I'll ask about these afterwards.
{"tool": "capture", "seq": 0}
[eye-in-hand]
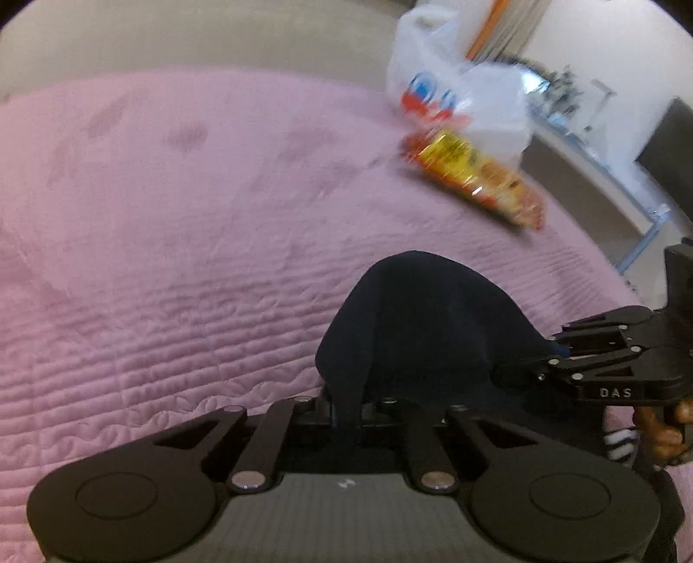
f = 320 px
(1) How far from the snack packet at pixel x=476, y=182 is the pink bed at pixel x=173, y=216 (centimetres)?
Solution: approx. 38.9 cm
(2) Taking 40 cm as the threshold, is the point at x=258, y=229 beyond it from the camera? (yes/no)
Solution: no
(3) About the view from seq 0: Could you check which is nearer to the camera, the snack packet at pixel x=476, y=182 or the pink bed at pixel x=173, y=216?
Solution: the pink bed
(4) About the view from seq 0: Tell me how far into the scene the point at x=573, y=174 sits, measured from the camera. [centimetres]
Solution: approx. 136.2 cm
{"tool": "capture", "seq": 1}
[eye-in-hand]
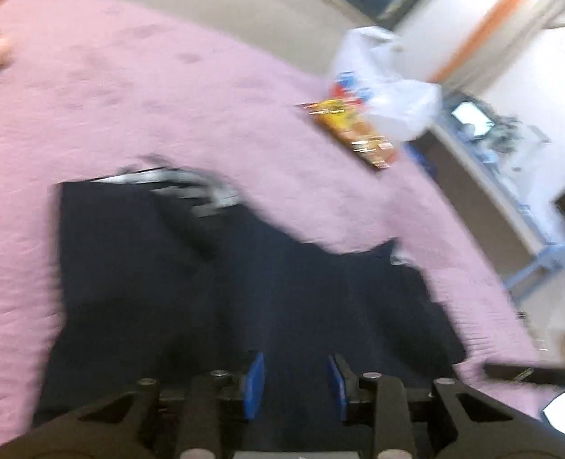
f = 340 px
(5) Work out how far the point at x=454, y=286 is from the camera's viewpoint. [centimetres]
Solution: approx. 58.1 cm
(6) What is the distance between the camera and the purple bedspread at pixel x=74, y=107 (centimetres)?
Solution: approx. 33.9 cm
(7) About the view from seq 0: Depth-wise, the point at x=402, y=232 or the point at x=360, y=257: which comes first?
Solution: the point at x=360, y=257
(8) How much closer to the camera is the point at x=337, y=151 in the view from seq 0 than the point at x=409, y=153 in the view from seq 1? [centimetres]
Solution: 79.5 cm
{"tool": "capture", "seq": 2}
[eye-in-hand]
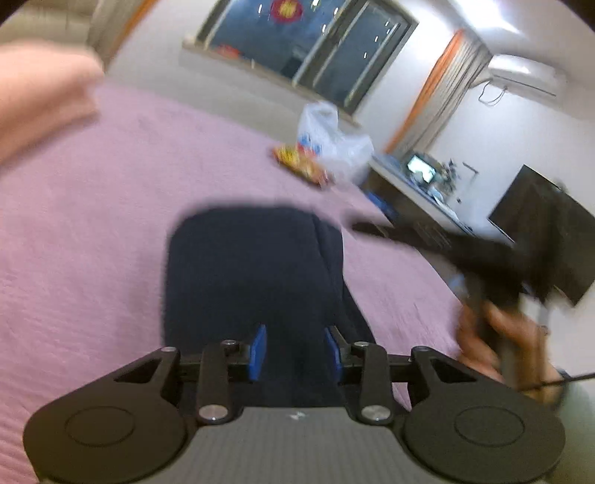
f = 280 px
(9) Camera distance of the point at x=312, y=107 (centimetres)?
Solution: approx. 123.0 cm
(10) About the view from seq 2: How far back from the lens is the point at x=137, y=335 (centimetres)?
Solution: approx. 21.8 cm
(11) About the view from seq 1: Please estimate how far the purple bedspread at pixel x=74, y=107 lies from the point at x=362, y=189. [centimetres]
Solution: approx. 50.7 cm
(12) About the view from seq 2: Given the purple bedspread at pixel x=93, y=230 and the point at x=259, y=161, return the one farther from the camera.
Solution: the point at x=259, y=161
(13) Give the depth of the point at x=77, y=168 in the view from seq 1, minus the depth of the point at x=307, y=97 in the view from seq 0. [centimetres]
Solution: -27.1 cm
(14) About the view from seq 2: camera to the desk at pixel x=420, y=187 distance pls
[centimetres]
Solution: approx. 188.6 cm
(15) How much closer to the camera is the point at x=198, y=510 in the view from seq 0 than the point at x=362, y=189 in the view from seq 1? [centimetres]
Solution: 58.4 cm
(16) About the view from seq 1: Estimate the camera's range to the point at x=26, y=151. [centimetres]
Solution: approx. 25.4 cm
